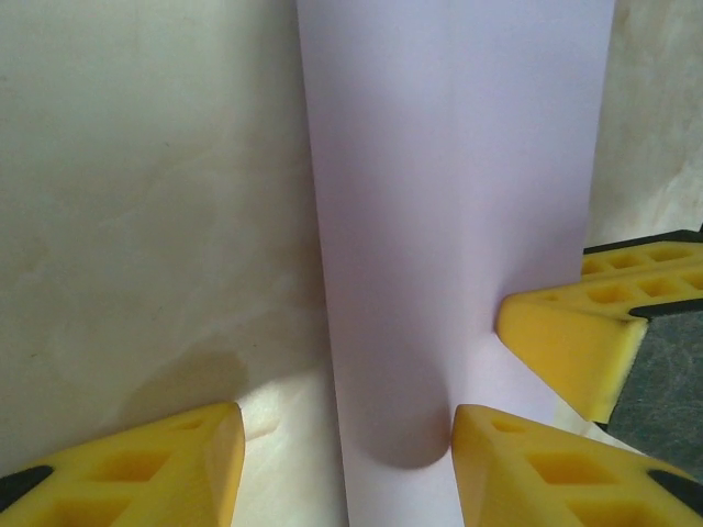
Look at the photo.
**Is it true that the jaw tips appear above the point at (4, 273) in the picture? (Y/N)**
N

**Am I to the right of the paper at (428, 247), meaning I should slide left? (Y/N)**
N

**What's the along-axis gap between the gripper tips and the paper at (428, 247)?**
approx. 13 millimetres

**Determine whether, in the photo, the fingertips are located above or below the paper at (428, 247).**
below

